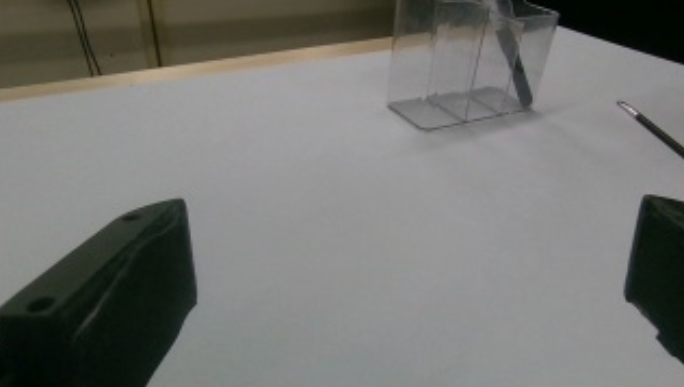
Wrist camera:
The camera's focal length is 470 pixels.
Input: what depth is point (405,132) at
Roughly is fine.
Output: Around 37 cm.
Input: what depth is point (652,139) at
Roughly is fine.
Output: Around 38 cm.
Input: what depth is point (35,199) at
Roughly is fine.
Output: Around 27 cm.
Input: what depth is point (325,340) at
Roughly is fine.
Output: Around 20 cm.
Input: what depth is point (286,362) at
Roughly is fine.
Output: Around 19 cm.
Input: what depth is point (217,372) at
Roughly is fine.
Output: Around 19 cm.
